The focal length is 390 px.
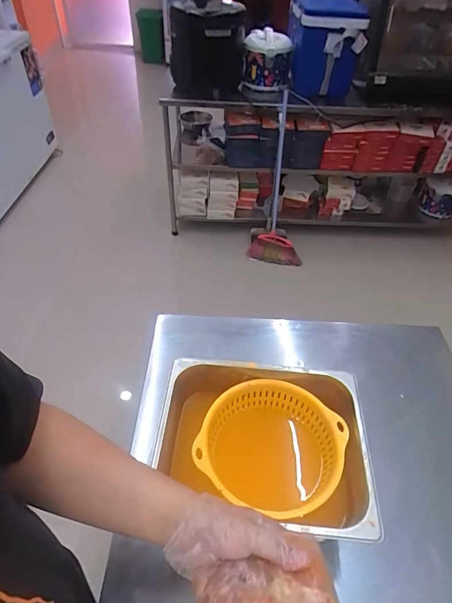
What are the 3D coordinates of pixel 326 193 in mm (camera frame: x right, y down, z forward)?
(656, -705, 2530)

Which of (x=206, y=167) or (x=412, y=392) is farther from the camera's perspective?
(x=206, y=167)

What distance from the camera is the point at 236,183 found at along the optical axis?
2.43m

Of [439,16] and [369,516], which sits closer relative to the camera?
[369,516]

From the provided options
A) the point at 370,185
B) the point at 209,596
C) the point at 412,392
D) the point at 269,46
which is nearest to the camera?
the point at 209,596

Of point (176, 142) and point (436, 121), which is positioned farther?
point (176, 142)

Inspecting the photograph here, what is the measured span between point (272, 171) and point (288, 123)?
31.2cm

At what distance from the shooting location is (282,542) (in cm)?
39.9

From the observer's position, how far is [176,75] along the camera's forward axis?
2132mm

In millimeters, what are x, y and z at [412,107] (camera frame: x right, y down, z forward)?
(932, -970, 1944)

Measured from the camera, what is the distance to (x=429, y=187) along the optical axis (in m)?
2.44

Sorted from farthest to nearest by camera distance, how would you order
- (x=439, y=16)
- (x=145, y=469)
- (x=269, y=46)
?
(x=269, y=46) → (x=439, y=16) → (x=145, y=469)

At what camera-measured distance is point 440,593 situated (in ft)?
1.97

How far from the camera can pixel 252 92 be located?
224.2 centimetres

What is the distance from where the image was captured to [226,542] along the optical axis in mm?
405

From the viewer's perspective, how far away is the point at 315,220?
8.809 ft

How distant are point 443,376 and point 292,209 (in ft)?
6.77

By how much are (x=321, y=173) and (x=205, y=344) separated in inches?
71.34

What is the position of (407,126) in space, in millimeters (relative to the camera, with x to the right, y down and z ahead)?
(945, -912, 2027)

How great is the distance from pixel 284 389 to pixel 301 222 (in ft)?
6.77

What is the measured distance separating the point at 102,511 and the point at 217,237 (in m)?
2.29

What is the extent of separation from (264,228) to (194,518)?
89.52 inches

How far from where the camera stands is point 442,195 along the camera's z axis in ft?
7.97
